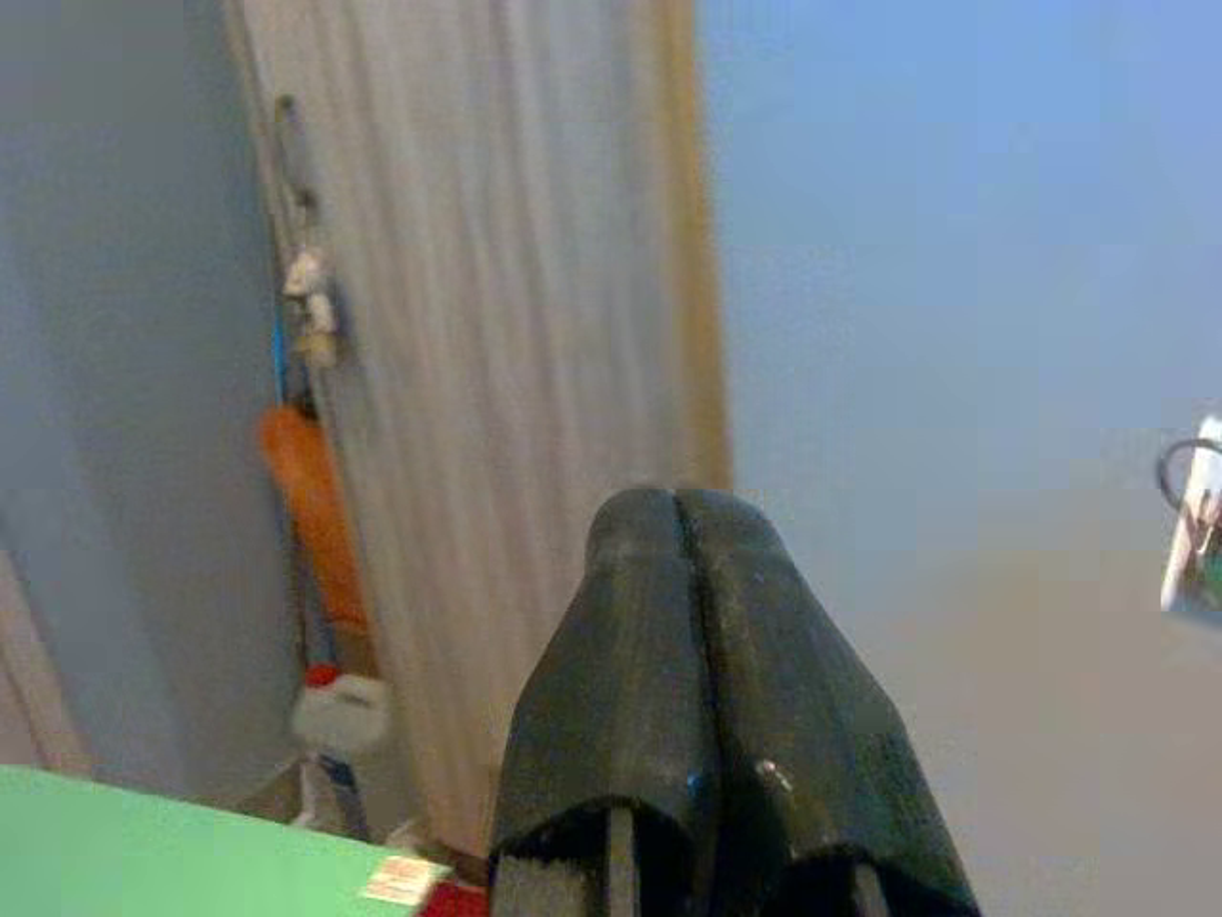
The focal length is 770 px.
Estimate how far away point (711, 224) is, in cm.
43.0
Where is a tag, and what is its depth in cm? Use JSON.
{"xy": [1194, 522], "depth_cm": 34.9}
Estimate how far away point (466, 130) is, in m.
0.670
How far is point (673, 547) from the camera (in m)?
0.078
